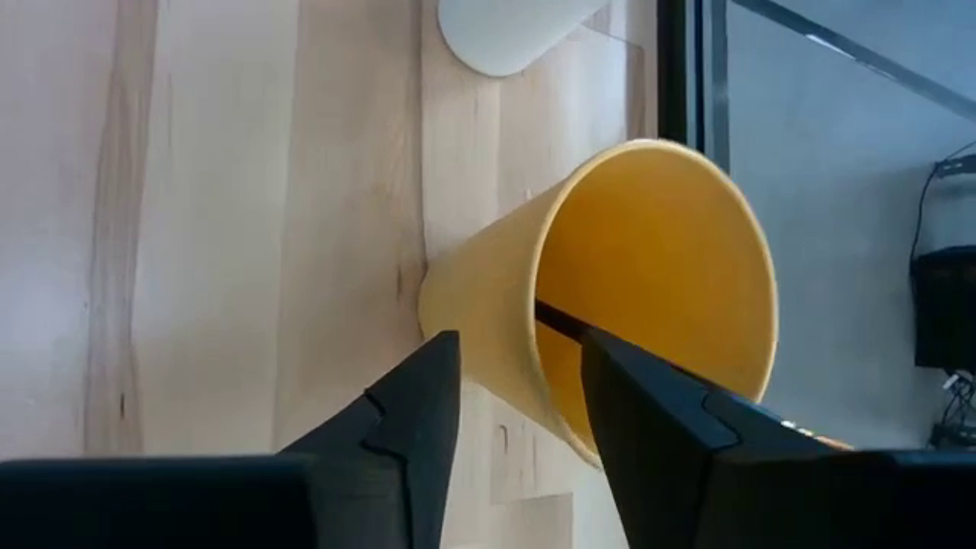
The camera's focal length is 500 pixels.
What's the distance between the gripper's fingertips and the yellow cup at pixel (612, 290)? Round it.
7 centimetres.
